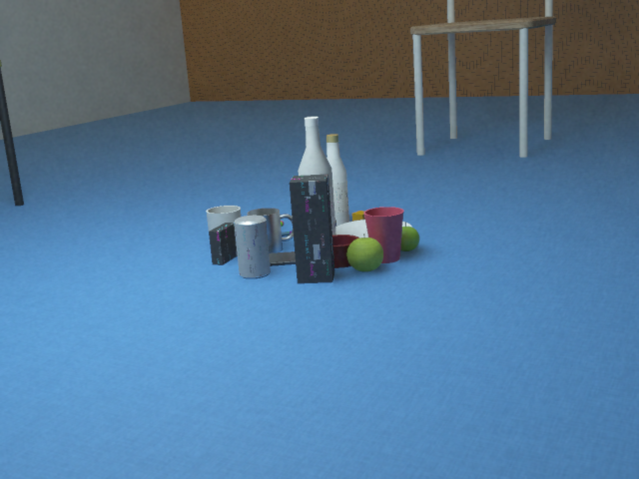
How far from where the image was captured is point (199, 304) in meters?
1.51

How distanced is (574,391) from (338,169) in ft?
3.30

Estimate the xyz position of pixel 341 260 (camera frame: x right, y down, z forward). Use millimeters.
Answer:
(47, 45, 1669)

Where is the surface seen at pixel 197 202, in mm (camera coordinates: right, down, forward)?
(-371, -114, 2405)

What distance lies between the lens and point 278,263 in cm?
171.8

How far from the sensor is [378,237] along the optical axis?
166.3 centimetres

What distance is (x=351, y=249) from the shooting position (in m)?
1.61

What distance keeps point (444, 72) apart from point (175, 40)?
194.3 centimetres

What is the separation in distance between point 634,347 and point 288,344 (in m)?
0.54

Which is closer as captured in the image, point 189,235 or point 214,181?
point 189,235

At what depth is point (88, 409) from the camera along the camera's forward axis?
44.11 inches

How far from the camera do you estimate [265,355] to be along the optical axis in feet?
4.13

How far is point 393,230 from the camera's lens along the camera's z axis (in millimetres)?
1658

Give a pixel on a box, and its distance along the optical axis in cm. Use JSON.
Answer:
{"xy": [223, 243], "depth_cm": 174.6}

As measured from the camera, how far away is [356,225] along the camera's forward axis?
194.0 cm

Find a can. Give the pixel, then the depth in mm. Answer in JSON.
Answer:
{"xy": [252, 246], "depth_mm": 1619}

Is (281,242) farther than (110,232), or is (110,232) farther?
(110,232)

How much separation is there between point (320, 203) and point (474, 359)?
0.49 m

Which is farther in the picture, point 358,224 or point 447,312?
point 358,224
